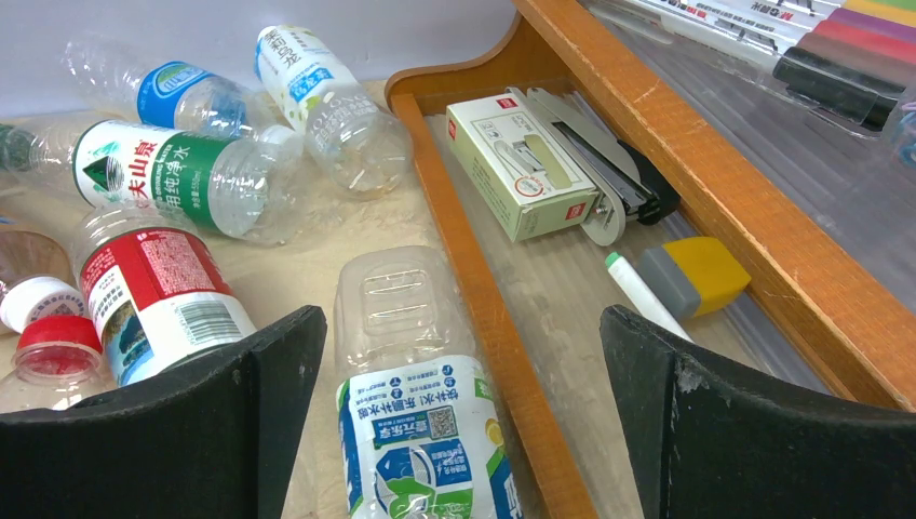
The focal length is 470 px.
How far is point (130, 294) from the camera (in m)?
0.21
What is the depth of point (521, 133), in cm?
31.3
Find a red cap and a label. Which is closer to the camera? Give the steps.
Red cap: at (68, 329), depth: about 22.5 cm
Label: at (421, 433), depth: about 17.4 cm
Comparison: 17.4 < 22.5
Closer to the camera: label
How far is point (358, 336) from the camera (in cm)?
20.7
